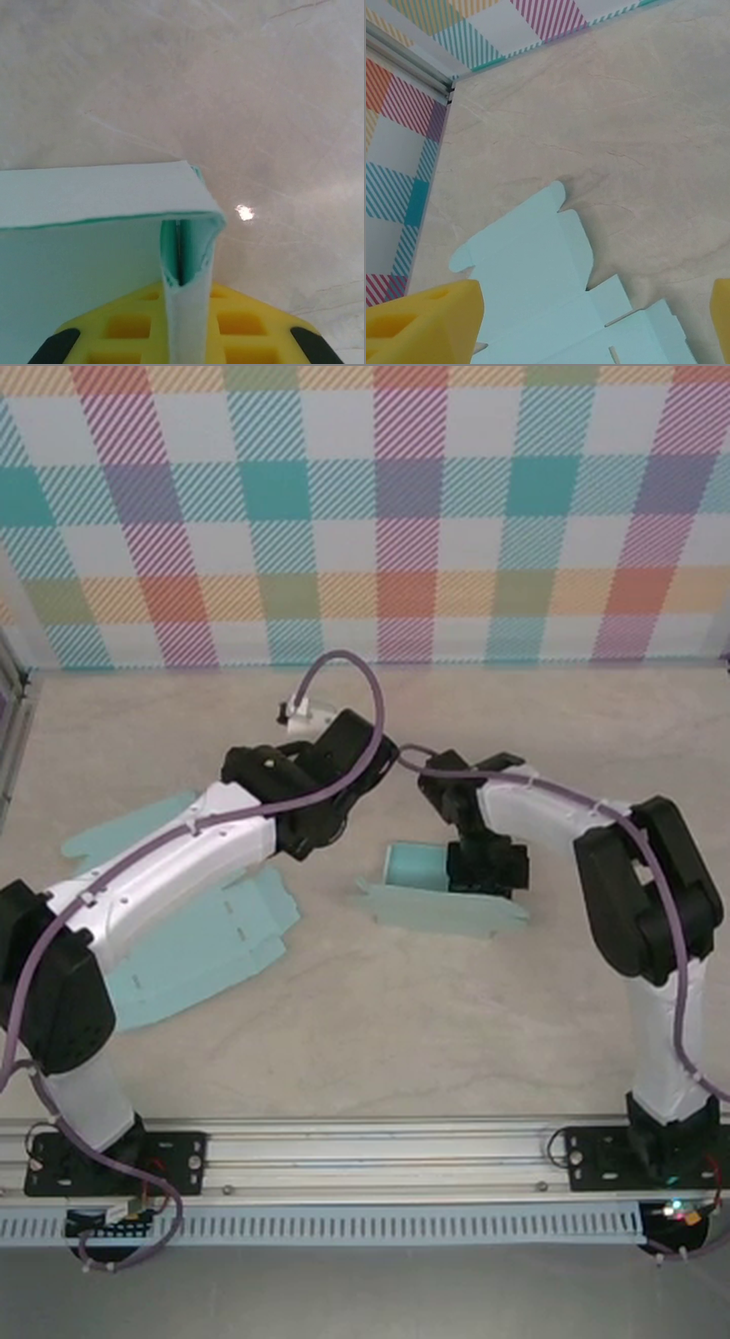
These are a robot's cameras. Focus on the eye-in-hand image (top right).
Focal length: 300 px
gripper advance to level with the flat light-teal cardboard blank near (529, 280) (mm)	197
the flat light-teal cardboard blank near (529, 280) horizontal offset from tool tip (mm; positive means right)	-75
